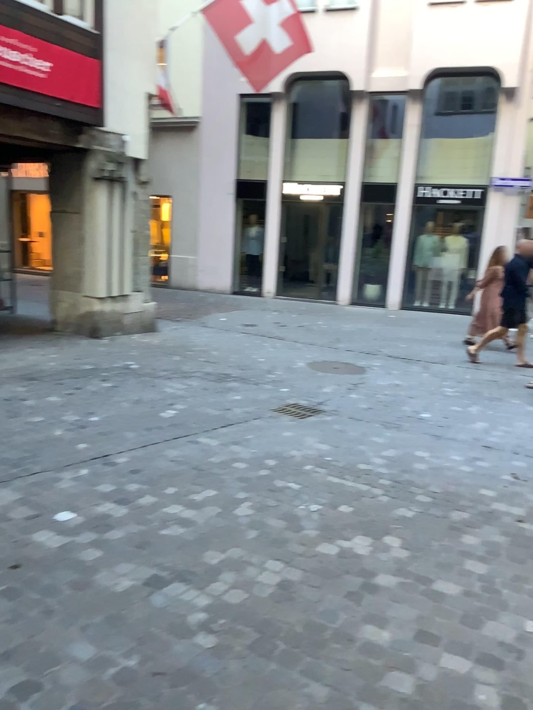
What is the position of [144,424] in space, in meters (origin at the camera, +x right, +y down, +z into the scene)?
(-0.91, 0.58, 4.41)

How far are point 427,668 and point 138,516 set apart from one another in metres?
1.51

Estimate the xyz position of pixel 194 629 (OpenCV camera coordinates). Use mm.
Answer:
(-247, 981, 2045)

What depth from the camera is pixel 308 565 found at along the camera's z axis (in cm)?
255

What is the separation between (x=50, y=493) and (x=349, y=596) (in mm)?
1650

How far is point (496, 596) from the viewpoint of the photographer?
243 cm

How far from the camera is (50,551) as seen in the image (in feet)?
8.16

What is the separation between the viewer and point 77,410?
459 centimetres

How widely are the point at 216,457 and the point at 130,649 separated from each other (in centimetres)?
195

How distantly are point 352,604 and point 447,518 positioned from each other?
113cm

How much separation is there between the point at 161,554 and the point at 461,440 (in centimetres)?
294

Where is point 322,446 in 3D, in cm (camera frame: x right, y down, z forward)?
(41, 72, 425)

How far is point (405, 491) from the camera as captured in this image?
11.6 ft

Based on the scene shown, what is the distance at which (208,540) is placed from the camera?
2.70m

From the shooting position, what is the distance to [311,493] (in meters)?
3.37

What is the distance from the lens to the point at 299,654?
6.44ft

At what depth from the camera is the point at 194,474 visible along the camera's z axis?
351cm
